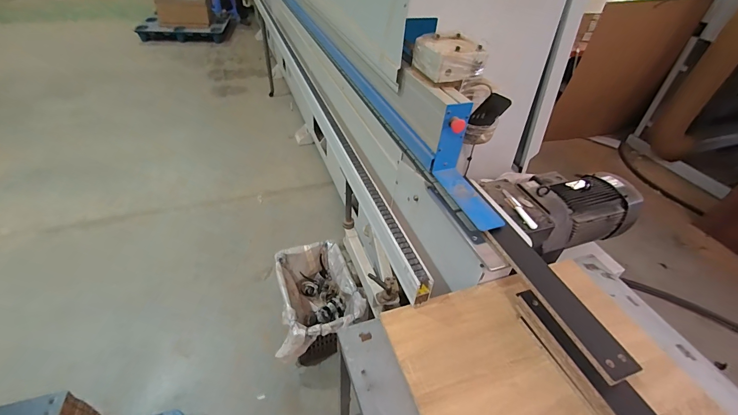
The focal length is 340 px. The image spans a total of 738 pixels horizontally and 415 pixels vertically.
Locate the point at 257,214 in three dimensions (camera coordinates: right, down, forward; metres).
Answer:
(-0.690, 0.045, 2.097)

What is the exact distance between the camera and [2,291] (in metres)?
1.584

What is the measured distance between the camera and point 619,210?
1113 millimetres

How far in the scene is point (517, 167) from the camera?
1592 mm

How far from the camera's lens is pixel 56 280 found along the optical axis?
165.6cm

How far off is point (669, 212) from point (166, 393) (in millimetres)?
2882

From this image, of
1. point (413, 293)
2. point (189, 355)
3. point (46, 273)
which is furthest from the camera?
point (46, 273)

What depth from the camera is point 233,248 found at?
188.1 cm

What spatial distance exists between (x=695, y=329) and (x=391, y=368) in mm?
2145

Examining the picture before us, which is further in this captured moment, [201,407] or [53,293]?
[53,293]

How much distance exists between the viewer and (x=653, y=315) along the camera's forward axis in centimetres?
86.1

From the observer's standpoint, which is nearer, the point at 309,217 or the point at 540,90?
the point at 540,90

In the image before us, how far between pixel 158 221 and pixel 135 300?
49.4cm

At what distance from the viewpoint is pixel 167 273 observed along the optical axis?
1.764 m

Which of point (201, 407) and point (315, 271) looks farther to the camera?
point (315, 271)

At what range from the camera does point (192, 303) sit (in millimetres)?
1663

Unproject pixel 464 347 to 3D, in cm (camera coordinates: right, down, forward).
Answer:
(21.3, 31.2, 75.4)

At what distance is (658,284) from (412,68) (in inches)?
88.16

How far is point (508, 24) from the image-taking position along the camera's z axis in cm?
120.8

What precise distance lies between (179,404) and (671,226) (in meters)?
2.817

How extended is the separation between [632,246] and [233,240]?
240.8 cm

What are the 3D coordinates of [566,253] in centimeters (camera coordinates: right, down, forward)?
(75.7, 17.5, 130.0)

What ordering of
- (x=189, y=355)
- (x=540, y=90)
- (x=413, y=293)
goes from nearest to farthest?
1. (x=413, y=293)
2. (x=540, y=90)
3. (x=189, y=355)
